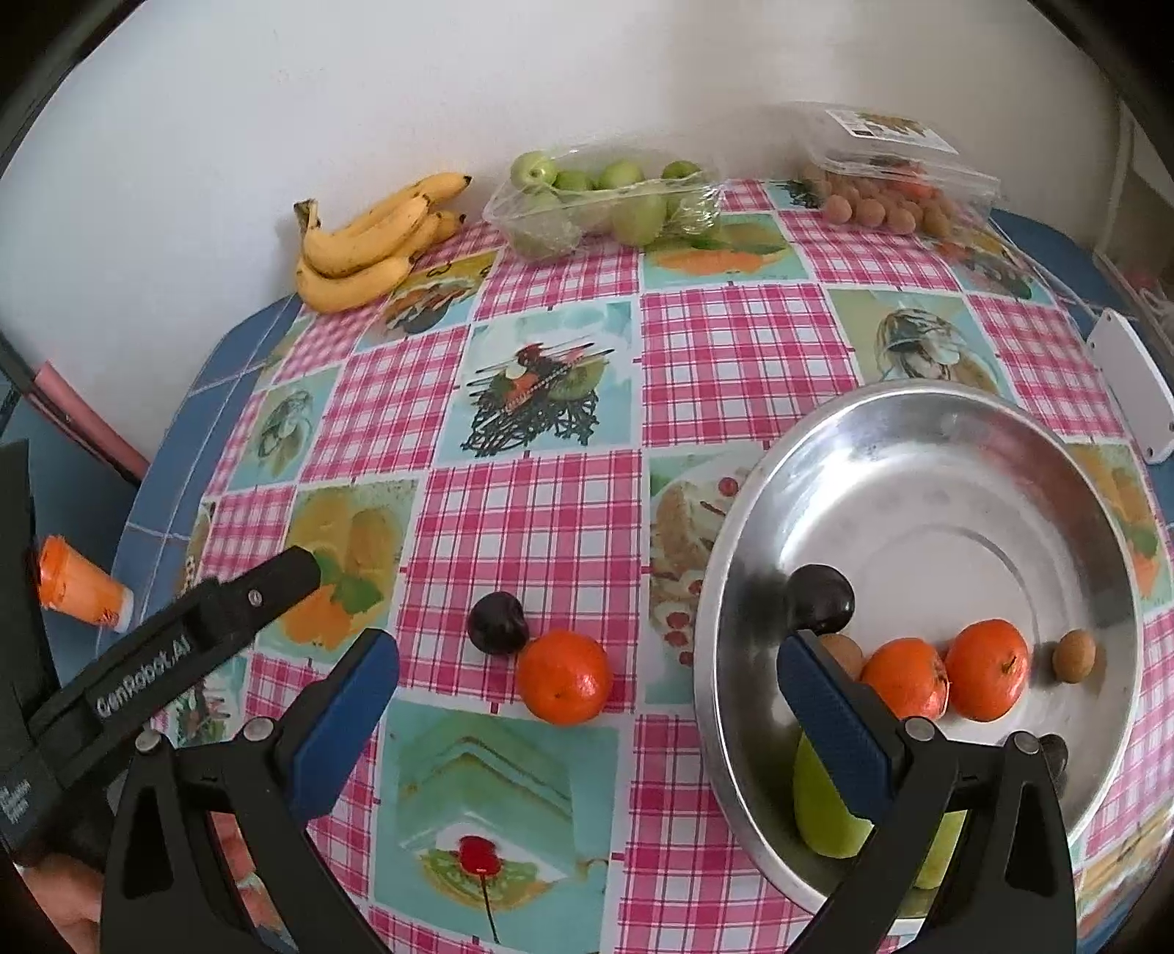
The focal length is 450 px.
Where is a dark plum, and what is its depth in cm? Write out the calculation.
Pixel: (497, 622)
Opposite edges: (487, 594), (506, 656)
Size in the image = sqrt((506 - 487)^2 + (656 - 594)^2) = 65 px
Actual size: about 2.7 cm
Distance = focal length * actual size / size in the image = 450 * 2.7 / 65 = 18.7 cm
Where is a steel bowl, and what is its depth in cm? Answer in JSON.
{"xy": [954, 441], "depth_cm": 16.3}
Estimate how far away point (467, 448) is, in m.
0.251
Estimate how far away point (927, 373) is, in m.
0.196
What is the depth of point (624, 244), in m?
0.303
